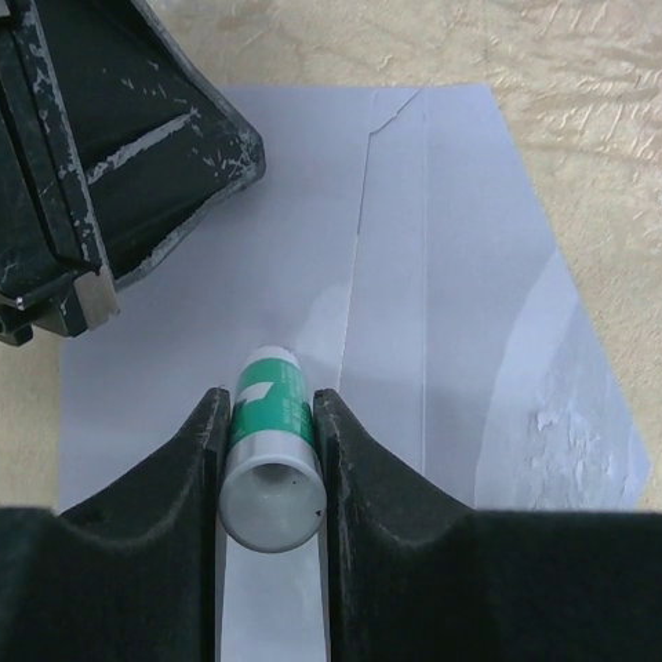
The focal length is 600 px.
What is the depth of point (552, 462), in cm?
18.0
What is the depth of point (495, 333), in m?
0.182
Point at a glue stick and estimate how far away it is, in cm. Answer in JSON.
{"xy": [271, 488], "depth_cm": 11.0}
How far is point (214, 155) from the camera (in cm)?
15.4
